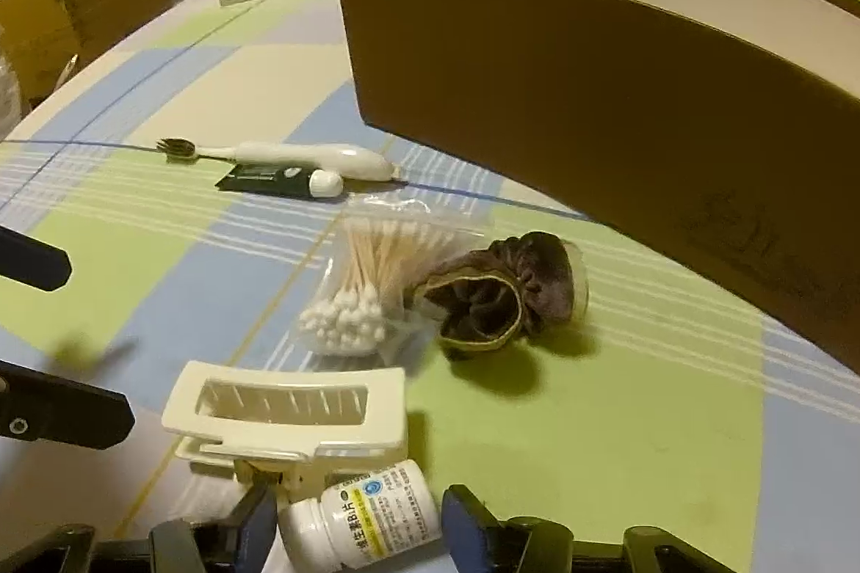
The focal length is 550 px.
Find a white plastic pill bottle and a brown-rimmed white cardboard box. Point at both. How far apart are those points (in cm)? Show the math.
White plastic pill bottle: at (370, 518), depth: about 15.5 cm
Brown-rimmed white cardboard box: at (692, 94), depth: about 16.5 cm
Gap in the image plane: about 19.4 cm
Depth gap = 16.5 - 15.5 = 1.0 cm
Total distance = sqrt(gap in the image plane^2 + depth gap^2) = sqrt(19.4^2 + 1.0^2) = 19.4 cm
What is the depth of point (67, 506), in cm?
19.5
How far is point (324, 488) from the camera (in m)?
0.176
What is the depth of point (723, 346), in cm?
20.0
